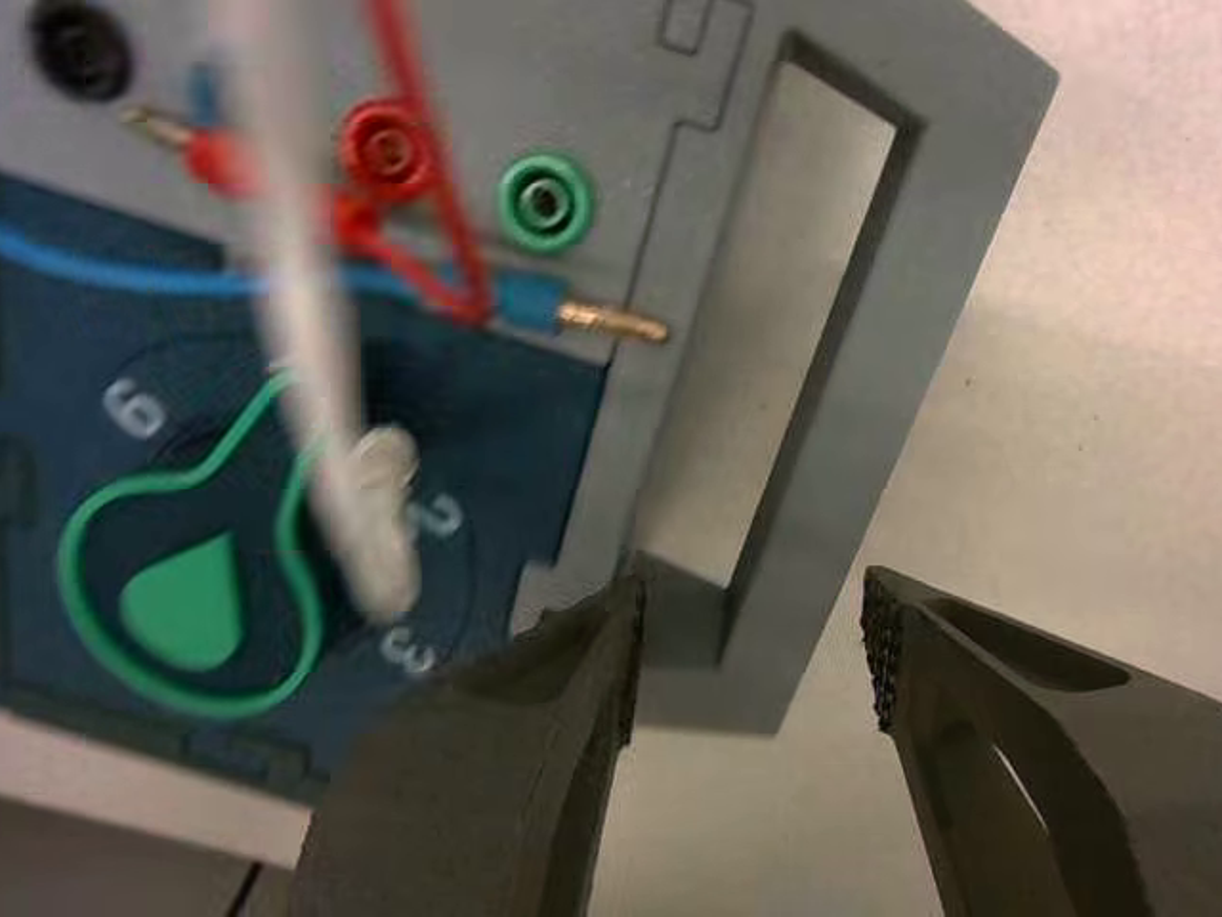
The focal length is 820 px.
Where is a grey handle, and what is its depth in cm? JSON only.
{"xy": [856, 384], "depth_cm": 12.3}
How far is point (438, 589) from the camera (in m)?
0.140
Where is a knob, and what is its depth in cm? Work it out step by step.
Pixel: (189, 575)
Opposite edges: (156, 465), (297, 687)
Size in pixels = √((297 − 156)² + (687 − 465)²) = 263 px
Physical size ≈ 3.9 cm
Distance from the camera = focal length × physical size ÷ size in pixels = 820 × 3.9 ÷ 263 = 12.2 cm
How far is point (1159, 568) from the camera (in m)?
0.220
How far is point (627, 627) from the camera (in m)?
0.119
